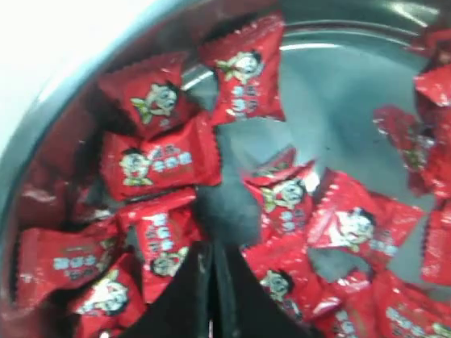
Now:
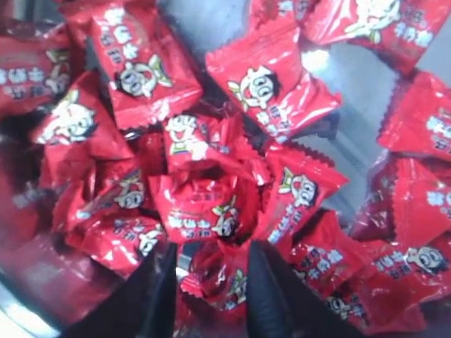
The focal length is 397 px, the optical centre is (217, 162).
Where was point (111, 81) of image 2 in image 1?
[146, 265]
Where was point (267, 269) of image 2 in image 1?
on the gripper
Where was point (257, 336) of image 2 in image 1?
on the gripper
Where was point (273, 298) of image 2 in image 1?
on the gripper
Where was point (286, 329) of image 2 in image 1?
on the gripper
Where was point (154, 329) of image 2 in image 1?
on the gripper
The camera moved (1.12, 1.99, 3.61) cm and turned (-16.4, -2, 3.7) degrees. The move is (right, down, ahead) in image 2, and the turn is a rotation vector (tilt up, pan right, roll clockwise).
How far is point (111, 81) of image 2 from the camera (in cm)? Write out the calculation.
Same point in image 1: (146, 265)
Lens distortion: small
Without the rotation = (146, 265) rotated by (16.4, 2, -3.7) degrees = (165, 153)
Shift in y = 153 − 81 = 72 px
Pixels from centre = 153 − 162 = -9 px
Depth = (focal length × move down − pixels from centre × move ahead) / shift = (397 × 1.99 − (-9) × 3.61) / 72 = (790.03 − (-32.49)) / 72 = 822.52 / 72 = 11.4 cm
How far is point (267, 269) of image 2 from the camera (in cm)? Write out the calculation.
Same point in image 1: it moves with the camera, so can't triangulate
Depth by eye ≈ 9.7 cm
